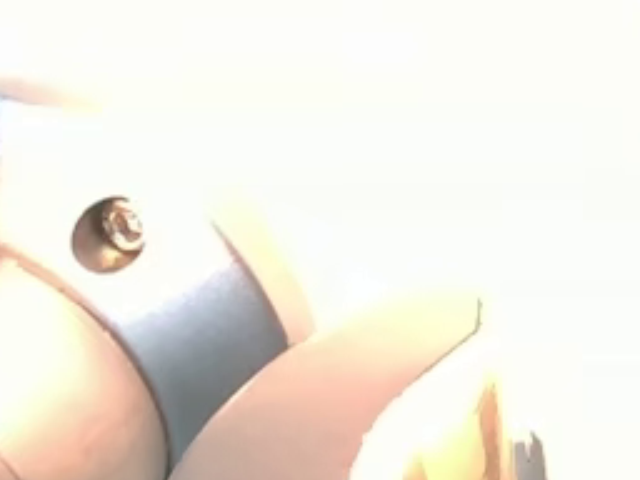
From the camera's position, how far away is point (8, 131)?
178mm

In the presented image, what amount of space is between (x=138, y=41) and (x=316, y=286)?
5.0 cm

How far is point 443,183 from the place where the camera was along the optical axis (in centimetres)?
16.2

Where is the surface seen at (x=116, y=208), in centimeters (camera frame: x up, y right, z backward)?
(0.5, -3.3, -17.4)

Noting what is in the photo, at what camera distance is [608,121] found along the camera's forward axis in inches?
5.76

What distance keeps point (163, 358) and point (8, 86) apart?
0.055 meters

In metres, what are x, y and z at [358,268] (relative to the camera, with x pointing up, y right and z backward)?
(-0.005, 0.007, -0.176)

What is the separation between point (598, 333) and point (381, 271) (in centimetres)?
4.0

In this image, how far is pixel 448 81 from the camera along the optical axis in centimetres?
15.4

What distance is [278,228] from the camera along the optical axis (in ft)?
0.588

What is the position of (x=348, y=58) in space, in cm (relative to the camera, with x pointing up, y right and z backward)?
(2.8, 0.5, -16.0)

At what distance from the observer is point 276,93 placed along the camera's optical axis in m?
0.168

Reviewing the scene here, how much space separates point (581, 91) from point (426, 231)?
0.036 metres

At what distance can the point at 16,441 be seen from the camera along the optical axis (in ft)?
0.501

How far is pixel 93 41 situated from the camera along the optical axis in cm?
17.8

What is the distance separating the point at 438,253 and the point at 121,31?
2.50 inches

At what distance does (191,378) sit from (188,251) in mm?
23

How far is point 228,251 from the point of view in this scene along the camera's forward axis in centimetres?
17.4
